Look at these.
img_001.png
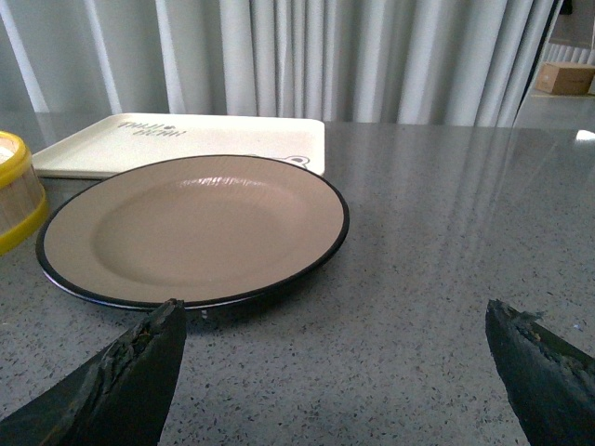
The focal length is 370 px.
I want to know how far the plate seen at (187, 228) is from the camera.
32.0 cm
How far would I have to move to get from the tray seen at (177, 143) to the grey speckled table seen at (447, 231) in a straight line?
42.3 cm
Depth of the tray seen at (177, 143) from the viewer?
57.9 cm
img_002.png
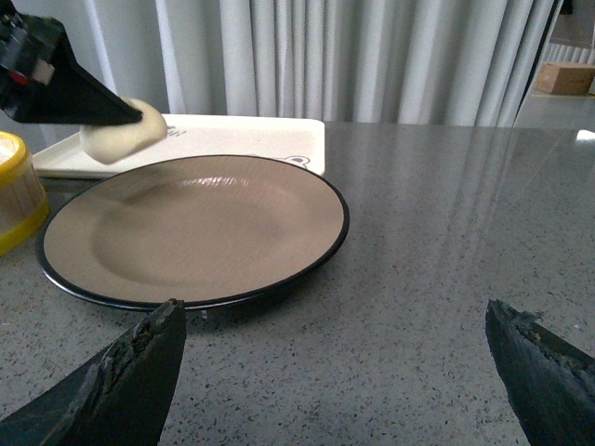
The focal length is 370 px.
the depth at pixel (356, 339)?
23.8 cm
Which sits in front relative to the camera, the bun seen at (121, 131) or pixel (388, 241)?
the bun seen at (121, 131)
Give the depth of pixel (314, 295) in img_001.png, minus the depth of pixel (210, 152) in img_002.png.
-26.5 cm
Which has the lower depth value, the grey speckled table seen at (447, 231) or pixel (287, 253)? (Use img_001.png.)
pixel (287, 253)
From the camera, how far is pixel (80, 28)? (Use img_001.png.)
66.8 cm
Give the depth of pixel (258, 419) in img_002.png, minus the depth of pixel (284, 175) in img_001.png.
-16.4 cm
